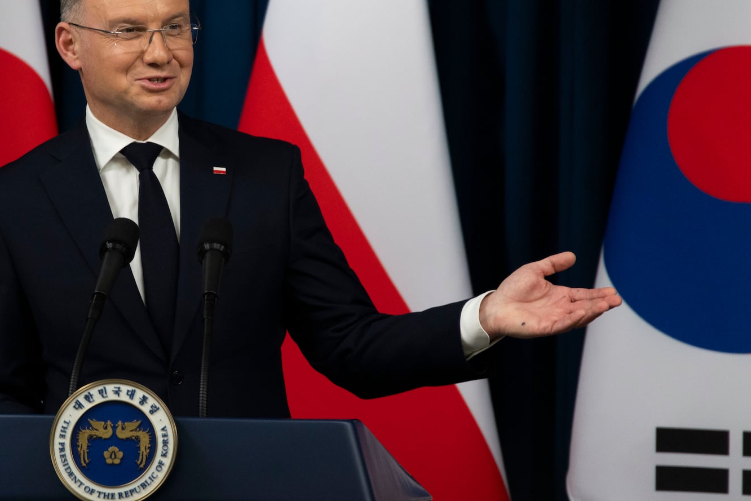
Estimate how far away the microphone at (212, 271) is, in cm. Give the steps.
Edge pixels: (227, 221), (198, 416)
Real size parallel to the image plane ≈ 25.1 cm
Apparent size = √((227 - 198)² + (416 - 221)²) = 197 px
Focal length ≈ 5840 px
Distance from the camera = focal length · real size / apparent size = 5840 · 25.1 / 197 = 744.1 cm
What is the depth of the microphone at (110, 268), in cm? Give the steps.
Edge pixels: (133, 220), (68, 395)
Real size parallel to the image plane ≈ 23.6 cm
Apparent size = √((133 - 68)² + (395 - 220)²) = 187 px
Distance from the camera = focal length · real size / apparent size = 5840 · 23.6 / 187 = 737.0 cm
